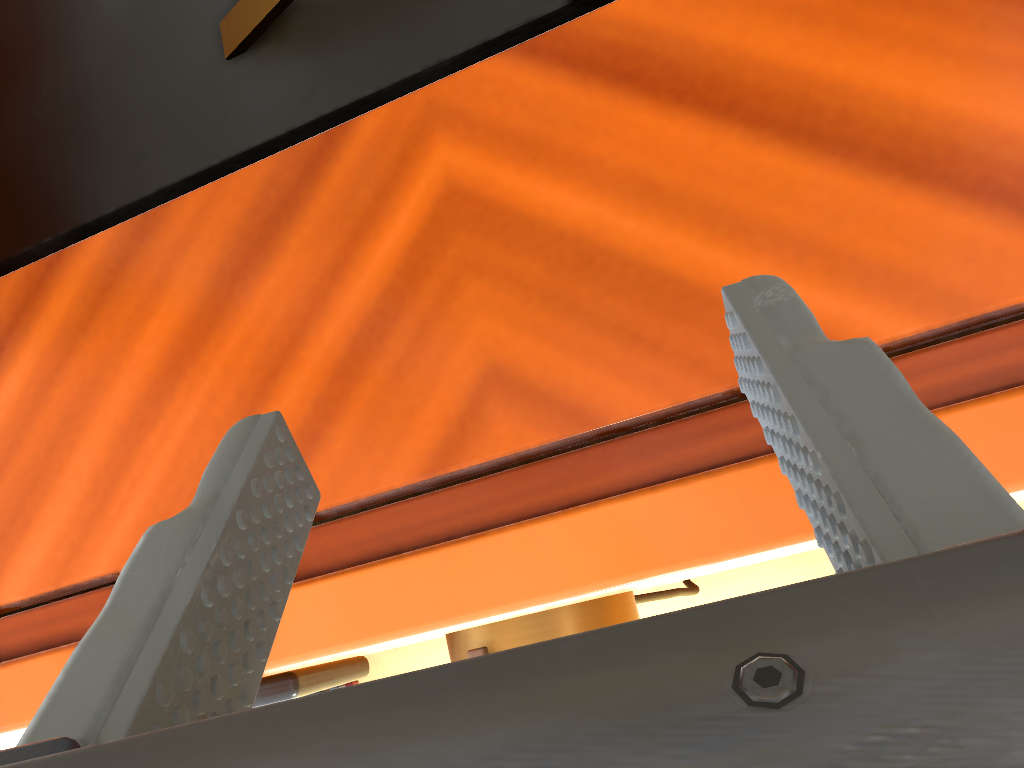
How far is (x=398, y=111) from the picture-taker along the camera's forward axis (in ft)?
1.00

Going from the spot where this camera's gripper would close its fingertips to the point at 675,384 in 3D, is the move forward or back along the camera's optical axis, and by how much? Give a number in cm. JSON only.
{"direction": "forward", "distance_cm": 9.8}

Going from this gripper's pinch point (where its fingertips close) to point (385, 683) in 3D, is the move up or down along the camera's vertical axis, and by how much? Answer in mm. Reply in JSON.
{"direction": "down", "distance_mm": 21}

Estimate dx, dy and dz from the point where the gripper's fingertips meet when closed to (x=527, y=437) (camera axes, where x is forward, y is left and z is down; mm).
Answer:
(111, -5, 14)

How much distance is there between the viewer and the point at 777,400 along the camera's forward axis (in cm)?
11.6

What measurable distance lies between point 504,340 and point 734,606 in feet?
0.70

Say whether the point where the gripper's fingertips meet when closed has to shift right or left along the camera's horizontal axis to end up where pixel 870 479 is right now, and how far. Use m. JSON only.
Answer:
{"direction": "right", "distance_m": 0.039}

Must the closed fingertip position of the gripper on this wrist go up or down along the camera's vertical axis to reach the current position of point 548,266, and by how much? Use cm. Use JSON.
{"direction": "up", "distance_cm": 3.9}

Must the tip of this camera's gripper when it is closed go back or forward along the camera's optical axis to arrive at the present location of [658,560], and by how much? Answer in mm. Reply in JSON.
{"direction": "forward", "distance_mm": 85}

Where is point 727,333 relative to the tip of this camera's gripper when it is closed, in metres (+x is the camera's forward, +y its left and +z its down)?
(0.095, -0.062, -0.017)

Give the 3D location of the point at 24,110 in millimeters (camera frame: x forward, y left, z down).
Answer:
(542, 302, -170)

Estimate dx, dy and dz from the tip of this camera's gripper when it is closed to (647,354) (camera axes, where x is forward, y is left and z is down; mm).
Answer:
(102, -41, -11)

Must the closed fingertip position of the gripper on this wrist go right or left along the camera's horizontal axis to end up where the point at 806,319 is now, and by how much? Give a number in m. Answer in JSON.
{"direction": "right", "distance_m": 0.044}

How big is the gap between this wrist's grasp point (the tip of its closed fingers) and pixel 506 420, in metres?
0.12

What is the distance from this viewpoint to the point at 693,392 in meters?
0.25

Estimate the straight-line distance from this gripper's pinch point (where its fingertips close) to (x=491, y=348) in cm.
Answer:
12.2

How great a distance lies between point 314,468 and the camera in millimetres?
293

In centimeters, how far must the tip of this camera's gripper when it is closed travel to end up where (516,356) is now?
11.8

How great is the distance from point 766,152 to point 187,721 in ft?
0.72

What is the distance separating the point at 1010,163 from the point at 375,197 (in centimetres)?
19.3
